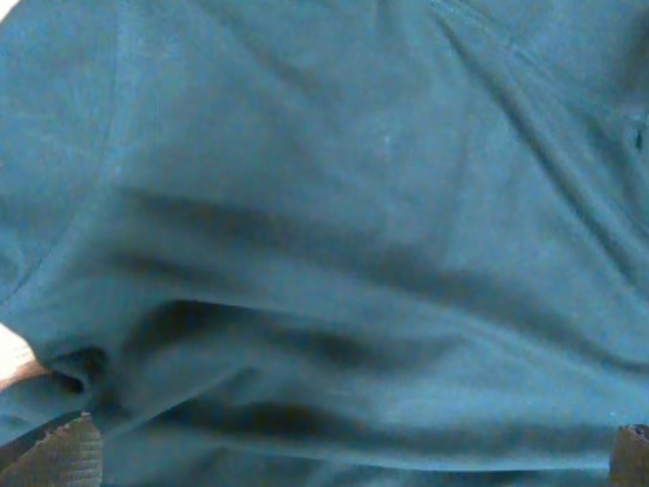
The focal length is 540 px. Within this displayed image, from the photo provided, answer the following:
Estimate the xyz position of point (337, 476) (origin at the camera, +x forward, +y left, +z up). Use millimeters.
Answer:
(296, -8, -130)

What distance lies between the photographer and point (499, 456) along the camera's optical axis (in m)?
0.297

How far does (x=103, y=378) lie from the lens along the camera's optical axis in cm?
28.6

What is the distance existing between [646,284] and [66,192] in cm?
31.3

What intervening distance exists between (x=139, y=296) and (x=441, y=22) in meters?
0.209

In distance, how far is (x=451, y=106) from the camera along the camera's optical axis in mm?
277

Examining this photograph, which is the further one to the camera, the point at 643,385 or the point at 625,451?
the point at 643,385

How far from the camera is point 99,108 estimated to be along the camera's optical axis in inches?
10.65

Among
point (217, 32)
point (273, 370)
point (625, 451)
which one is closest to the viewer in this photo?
point (625, 451)

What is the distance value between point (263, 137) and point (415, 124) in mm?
78

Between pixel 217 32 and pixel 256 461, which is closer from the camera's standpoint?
pixel 217 32

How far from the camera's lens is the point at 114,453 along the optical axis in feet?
0.949

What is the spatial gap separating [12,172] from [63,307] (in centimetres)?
7.1

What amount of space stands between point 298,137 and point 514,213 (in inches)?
4.81

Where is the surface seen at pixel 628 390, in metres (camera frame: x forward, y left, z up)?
(0.294, -0.175, -0.084)

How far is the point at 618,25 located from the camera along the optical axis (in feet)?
0.904

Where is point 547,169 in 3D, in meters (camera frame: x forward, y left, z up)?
(0.282, -0.120, 0.040)

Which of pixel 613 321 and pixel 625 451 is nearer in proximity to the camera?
pixel 625 451

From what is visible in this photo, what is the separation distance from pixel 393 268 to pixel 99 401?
16.9 centimetres

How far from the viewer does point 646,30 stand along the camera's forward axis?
0.904 ft

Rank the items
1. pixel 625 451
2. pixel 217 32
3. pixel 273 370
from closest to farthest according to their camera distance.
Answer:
pixel 625 451, pixel 217 32, pixel 273 370

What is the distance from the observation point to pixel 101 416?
0.931 ft

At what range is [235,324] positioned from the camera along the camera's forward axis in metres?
0.285
